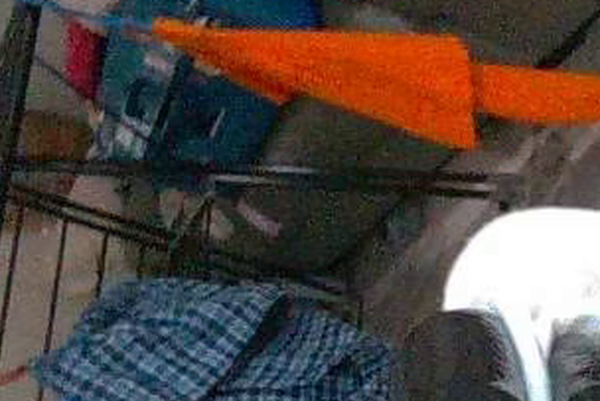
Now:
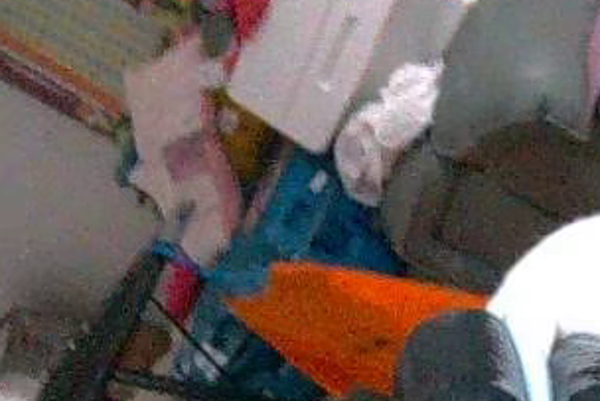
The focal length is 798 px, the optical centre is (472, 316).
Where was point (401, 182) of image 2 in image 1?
out of view
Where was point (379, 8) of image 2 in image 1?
out of view
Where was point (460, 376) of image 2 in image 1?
on the gripper
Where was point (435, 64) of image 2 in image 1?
out of view
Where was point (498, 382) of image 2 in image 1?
on the gripper
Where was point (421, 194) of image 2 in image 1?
out of view
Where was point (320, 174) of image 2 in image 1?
out of view
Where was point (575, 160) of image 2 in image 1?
out of view
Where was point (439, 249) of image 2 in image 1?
out of view
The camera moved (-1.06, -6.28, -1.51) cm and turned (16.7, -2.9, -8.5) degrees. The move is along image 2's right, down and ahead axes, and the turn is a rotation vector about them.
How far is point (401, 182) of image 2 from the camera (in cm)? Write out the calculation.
Same point in image 1: out of view, so can't triangulate
Depth by eye: about 112.2 cm
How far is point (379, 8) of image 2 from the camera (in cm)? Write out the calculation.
Same point in image 1: out of view, so can't triangulate
Depth by eye: about 108.3 cm
